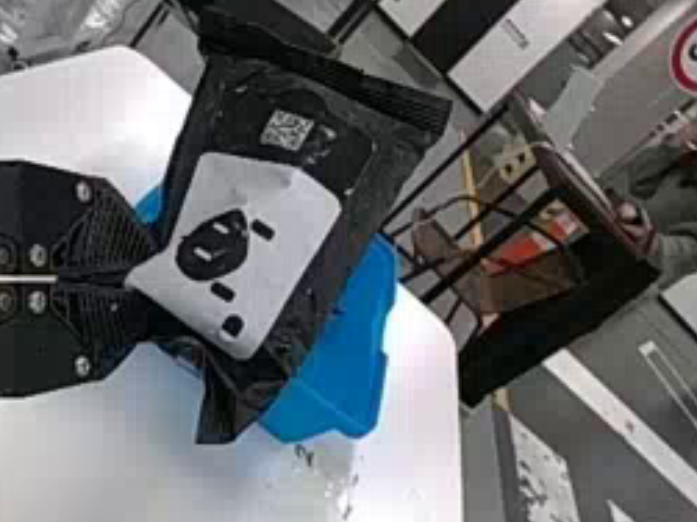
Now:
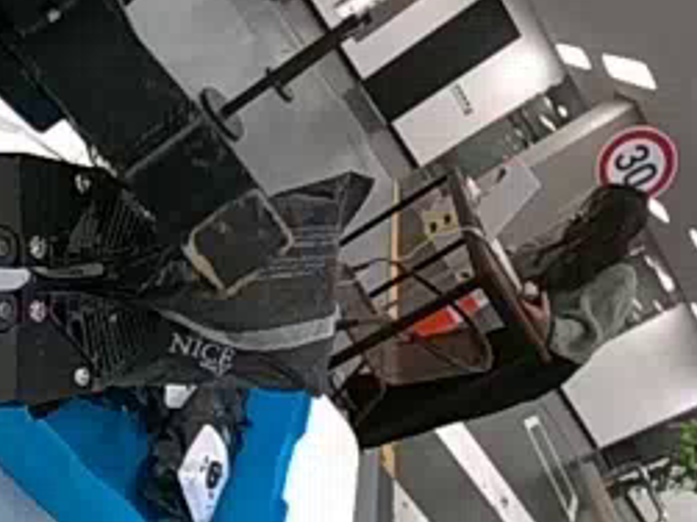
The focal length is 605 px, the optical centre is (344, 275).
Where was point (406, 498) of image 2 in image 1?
[525, 429]
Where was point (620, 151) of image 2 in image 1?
[693, 40]
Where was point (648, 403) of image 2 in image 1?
out of view
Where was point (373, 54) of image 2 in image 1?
[416, 7]
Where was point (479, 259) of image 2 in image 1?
[551, 171]
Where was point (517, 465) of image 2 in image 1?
[640, 392]
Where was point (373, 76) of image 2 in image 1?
[420, 31]
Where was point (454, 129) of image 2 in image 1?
[512, 66]
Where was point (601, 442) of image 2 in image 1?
out of view
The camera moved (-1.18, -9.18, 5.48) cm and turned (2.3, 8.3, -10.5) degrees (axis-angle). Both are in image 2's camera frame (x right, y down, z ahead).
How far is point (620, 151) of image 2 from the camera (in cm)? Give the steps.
Same point in image 1: (693, 40)
Lens distortion: small
Without the rotation = (693, 40) rotated by (-2.3, -8.3, 10.5) degrees = (612, 137)
Parallax in y = 137 - 151 = -14 px
Pixels from centre = 137 - 275 = -138 px
Depth = (focal length · move down - pixels from centre · move ahead) / parallax = (605 · (-9.18) - (-138) · 5.48) / (-14) = (-5553.9 - (-756.24)) / (-14) = -4797.66 / (-14) = 342.7 cm
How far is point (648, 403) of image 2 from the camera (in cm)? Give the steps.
Same point in image 1: out of view, so can't triangulate
Estimated depth ≈ 710.0 cm
